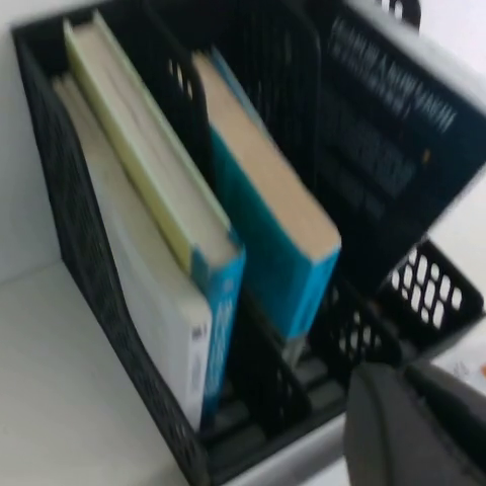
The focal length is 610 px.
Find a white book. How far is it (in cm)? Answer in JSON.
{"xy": [169, 311], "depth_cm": 34.6}
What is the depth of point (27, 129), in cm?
46.4
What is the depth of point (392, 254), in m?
0.46
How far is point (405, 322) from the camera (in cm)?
53.4
